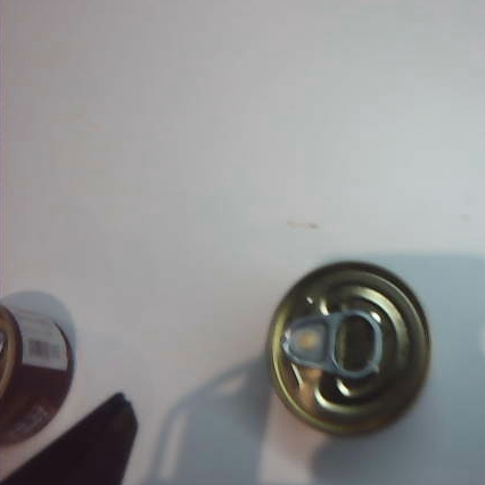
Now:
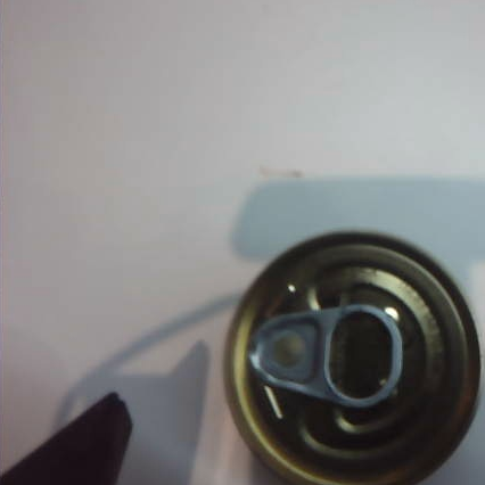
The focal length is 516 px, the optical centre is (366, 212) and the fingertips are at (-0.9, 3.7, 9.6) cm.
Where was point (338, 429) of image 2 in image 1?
[340, 393]
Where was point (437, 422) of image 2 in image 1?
[403, 388]
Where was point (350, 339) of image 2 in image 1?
[348, 334]
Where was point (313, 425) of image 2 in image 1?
[323, 390]
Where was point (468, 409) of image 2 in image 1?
[423, 379]
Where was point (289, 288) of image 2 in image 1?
[308, 300]
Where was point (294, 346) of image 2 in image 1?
[311, 338]
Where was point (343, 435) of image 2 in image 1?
[342, 397]
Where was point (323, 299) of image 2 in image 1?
[330, 307]
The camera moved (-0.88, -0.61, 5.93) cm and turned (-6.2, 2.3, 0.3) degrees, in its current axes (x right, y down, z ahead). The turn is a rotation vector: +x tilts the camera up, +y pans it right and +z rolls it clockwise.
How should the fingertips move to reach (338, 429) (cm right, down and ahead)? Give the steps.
Match in image 1: (340, 393)
Lens distortion: small
Corrected for the turn = (340, 393) rotated by (6.2, -2.3, -0.3) degrees = (321, 333)
Disparity in y = 333 - 429 = -96 px
Pixels from centre = 333 - 212 = 121 px
Depth = (focal length × move down - pixels from centre × move ahead) / disparity = (516 × (-0.61) - 121 × 5.93) / (-96) = (-314.76 - 717.53) / (-96) = -1032.29 / (-96) = 10.8 cm
Right of the camera = (x - centre x) × depth / focal length = (338 - 366) × 10.8 / 516 = -0.6 cm
Down from the camera = (y - centre y) × depth / focal length = (429 - 212) × 10.8 / 516 = 4.5 cm
From the fingertips = (right, down, depth) - fingertips = (-0.6, 4.5, 10.8) - (-0.9, 3.7, 9.6) = (0.3, 0.8, 1.2) cm
Between the fingers? maybe
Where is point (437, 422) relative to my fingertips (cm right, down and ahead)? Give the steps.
Match in image 1: (403, 388)
Lens distortion: small
Corrected for the turn = (403, 388) rotated by (6.2, -2.3, -0.3) degrees = (382, 327)
Disparity in y = 327 - 422 = -95 px
Pixels from centre = 327 - 212 = 115 px
Depth = (focal length × move down - pixels from centre × move ahead) / disparity = (516 × (-0.61) - 115 × 5.93) / (-95) = (-314.76 - 681.95) / (-95) = -996.71 / (-95) = 10.5 cm
Right of the camera = (x - centre x) × depth / focal length = (437 - 366) × 10.5 / 516 = 1.4 cm
Down from the camera = (y - centre y) × depth / focal length = (422 - 212) × 10.5 / 516 = 4.3 cm
From the fingertips = (right, down, depth) - fingertips = (1.4, 4.3, 10.5) - (-0.9, 3.7, 9.6) = (2.3, 0.6, 0.9) cm
Between the fingers? maybe
